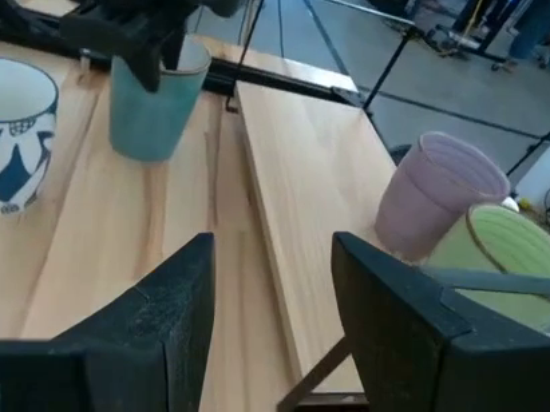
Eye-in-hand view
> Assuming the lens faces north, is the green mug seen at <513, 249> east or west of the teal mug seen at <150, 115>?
east
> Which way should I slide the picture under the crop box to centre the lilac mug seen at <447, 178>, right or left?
left
